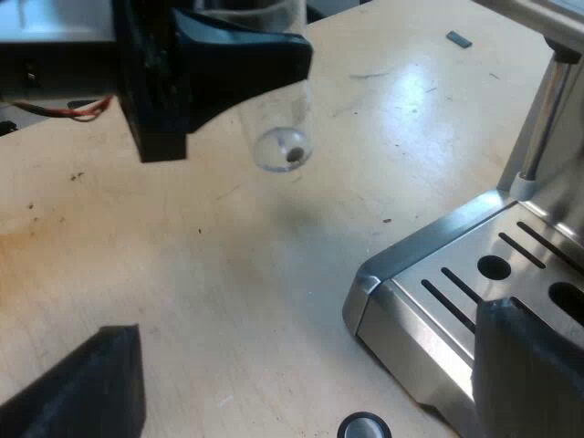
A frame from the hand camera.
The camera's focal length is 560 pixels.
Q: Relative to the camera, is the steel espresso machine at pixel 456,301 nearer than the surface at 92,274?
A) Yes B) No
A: A
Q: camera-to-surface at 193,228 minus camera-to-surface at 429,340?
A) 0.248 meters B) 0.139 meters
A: B
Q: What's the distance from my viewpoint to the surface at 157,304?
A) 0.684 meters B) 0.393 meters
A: B
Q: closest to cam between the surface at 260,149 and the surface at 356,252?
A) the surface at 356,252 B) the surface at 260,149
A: B
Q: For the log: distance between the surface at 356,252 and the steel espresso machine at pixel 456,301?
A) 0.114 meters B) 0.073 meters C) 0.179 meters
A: A
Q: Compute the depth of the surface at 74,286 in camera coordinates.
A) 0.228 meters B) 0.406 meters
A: B
